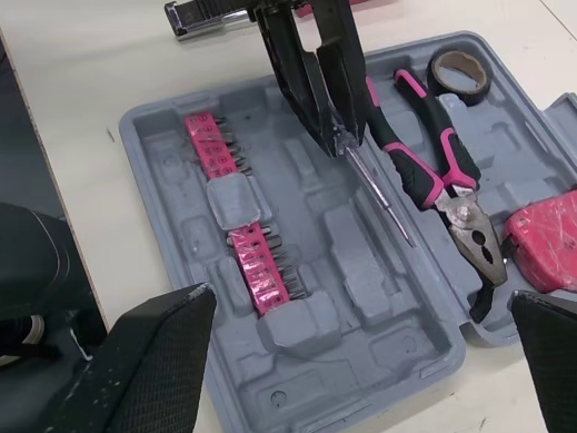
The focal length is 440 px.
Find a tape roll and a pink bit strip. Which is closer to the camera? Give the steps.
Tape roll: pixel (458, 72), depth ≈ 29.4 cm
Pink bit strip: pixel (260, 267), depth ≈ 21.6 cm
Compare the depths: 21.6 < 29.4
Closer to the camera: pink bit strip
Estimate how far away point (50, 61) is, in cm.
27.2
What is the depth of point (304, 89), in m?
0.202
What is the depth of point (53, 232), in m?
0.391
